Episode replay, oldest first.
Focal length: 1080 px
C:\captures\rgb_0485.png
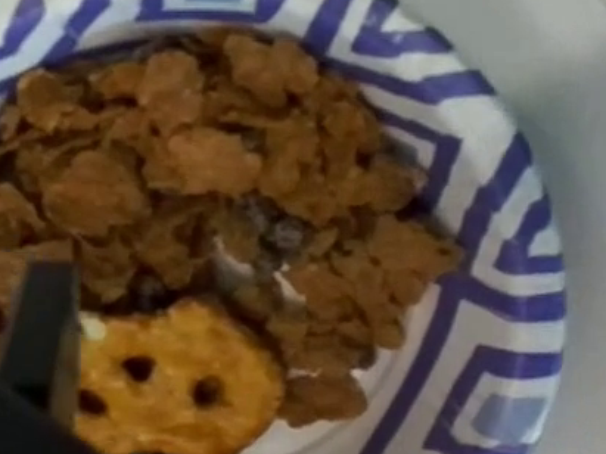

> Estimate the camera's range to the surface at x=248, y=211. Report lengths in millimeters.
About 230 mm
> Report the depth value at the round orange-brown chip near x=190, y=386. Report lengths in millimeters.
About 239 mm
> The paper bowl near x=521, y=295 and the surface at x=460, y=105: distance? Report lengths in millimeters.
About 39 mm
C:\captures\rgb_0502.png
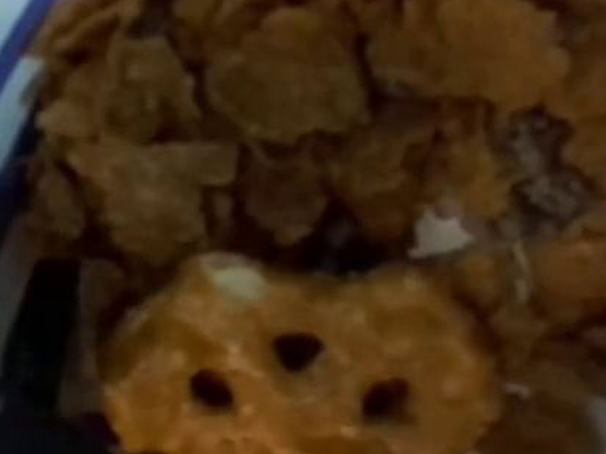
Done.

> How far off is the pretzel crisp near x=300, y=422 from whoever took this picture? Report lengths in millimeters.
About 154 mm
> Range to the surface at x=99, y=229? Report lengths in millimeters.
About 152 mm
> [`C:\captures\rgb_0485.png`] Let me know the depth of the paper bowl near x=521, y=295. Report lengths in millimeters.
About 215 mm
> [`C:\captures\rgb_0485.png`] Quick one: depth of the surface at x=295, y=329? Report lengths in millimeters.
About 242 mm
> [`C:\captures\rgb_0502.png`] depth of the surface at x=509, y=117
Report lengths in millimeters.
About 152 mm
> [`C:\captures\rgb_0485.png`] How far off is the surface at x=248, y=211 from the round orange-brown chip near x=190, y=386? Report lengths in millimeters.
About 42 mm
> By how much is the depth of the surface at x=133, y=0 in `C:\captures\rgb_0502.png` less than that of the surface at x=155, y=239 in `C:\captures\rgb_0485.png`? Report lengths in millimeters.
88 mm
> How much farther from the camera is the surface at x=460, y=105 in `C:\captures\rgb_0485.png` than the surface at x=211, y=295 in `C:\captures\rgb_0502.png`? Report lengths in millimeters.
61 mm
